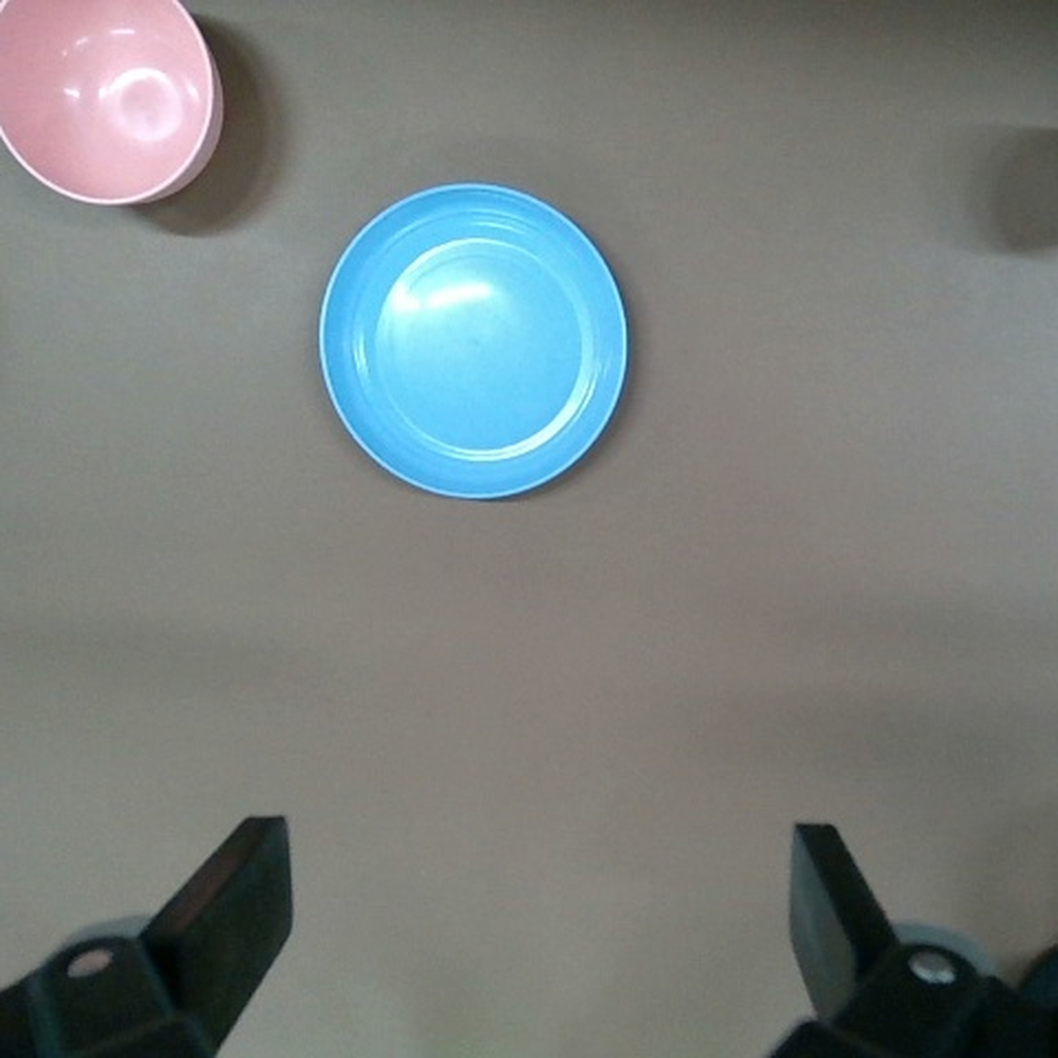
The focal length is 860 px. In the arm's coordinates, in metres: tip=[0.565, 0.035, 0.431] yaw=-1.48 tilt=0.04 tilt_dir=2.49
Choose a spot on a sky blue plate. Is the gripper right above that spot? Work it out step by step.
Sky blue plate: at (474, 340)
Spot straight below the gripper: (599, 529)
Offset right in the picture ≈ -0.080 m
Offset up in the picture ≈ 0.128 m
Picture right, in the arm's axes = (cos(yaw), sin(yaw)) = (cos(-1.48), sin(-1.48)) = (0.091, -0.996)
Picture up, in the arm's axes = (-sin(yaw), cos(yaw)) = (0.996, 0.091)
Move = offset right × picture right + offset up × picture up = -0.080 × (0.091, -0.996) + 0.128 × (0.996, 0.091) = (0.120, 0.091) m
Goal = tip + move = (0.565, 0.035) + (0.120, 0.091) = (0.685, 0.126) m
Distance to move = √(0.120² + 0.091²) = 0.151 m
Lined up (within 0.02 m)? 0.151 ≥ 0.02, so no
